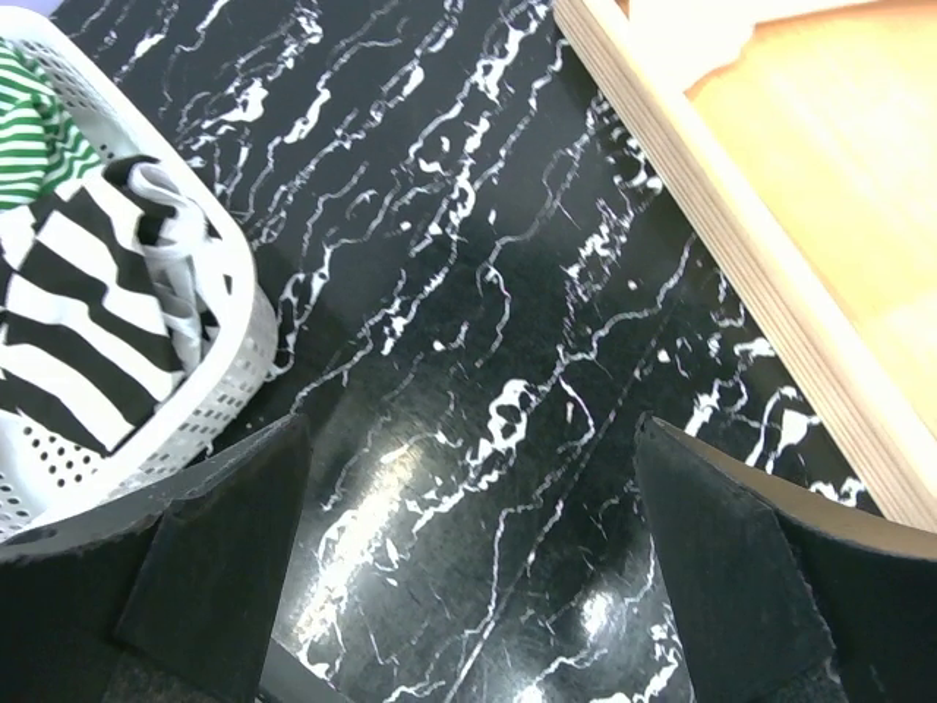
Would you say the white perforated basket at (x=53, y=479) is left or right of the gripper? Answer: left
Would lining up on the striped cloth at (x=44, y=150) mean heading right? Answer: nope
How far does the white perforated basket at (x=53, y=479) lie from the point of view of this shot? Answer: 36.7 centimeters
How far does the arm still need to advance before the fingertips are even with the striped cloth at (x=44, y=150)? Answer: 25.6 centimeters
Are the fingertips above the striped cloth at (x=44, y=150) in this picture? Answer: nope
